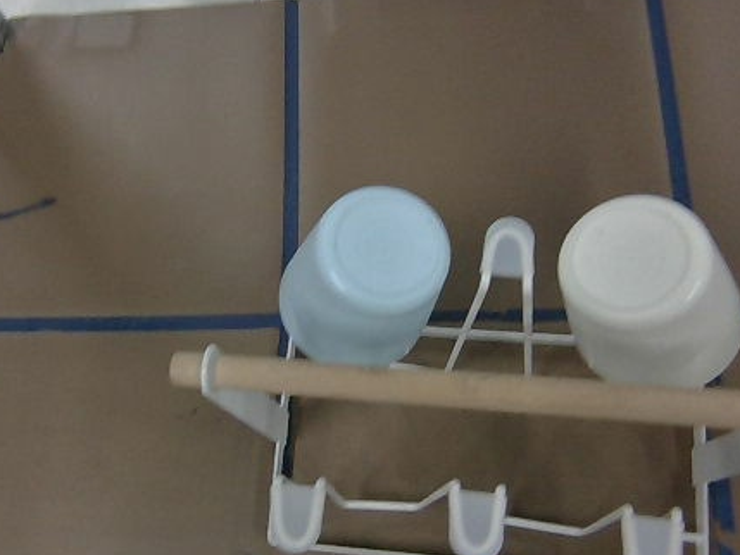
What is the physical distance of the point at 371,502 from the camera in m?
0.45

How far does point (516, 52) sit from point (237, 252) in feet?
0.73

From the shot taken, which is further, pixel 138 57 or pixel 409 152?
pixel 138 57

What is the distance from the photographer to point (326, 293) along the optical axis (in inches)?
13.03

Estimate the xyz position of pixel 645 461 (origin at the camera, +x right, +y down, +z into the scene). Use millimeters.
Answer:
(150, 100, 443)

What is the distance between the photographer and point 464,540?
290 millimetres

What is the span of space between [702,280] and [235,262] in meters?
0.28

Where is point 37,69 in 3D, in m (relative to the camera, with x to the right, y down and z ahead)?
(-0.239, -0.149, 0.561)

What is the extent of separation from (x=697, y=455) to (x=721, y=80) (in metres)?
0.23

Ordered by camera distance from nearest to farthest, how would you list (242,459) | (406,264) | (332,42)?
(406,264), (242,459), (332,42)

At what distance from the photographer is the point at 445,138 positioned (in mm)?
514

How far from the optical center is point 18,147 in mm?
544

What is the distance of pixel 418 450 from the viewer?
0.46m

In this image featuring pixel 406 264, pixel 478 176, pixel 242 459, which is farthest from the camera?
pixel 478 176

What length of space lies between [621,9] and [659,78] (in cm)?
5.5

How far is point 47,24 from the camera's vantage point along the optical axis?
57.1 centimetres

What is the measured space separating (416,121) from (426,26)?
70 millimetres

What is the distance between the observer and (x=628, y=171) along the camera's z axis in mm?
496

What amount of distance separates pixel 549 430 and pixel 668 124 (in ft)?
0.66

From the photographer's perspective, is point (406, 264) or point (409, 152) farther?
point (409, 152)

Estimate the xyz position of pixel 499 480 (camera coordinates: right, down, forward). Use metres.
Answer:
(0.072, 0.113, 0.448)

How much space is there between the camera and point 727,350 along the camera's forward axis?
13.55 inches
